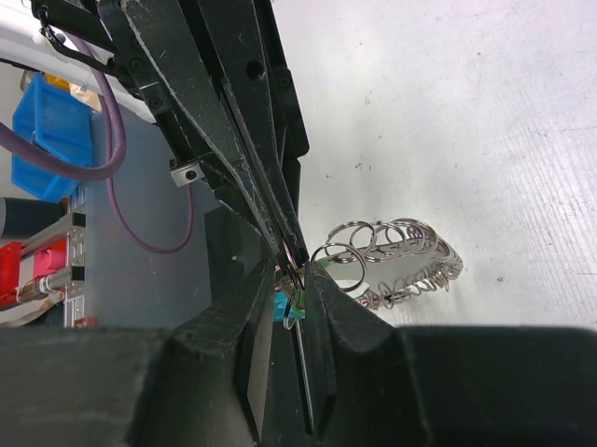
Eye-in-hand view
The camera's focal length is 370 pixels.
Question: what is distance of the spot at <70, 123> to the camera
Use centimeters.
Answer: Close to 81.0 cm.

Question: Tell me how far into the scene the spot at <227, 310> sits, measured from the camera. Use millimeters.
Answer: It's 91 mm away.

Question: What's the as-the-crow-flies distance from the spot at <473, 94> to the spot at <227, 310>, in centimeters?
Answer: Close to 39.7 cm.

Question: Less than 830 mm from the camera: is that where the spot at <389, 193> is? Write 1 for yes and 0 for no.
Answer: 1

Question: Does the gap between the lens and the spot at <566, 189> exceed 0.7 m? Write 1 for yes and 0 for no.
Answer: 0

